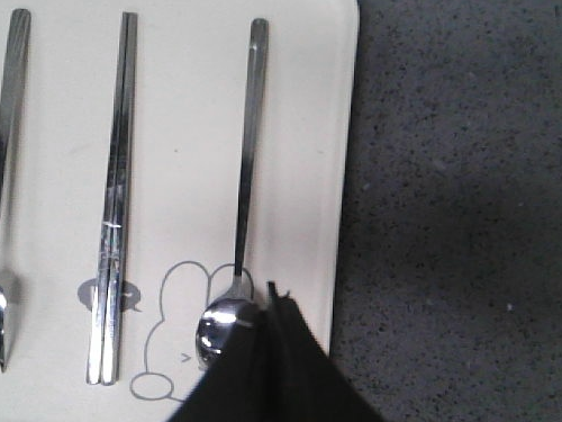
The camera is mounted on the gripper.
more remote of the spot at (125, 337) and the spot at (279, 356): The spot at (125, 337).
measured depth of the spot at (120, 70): 28.5 cm.
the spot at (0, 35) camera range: 28.6 cm.
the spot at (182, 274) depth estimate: 28.2 cm.
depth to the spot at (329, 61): 28.5 cm.
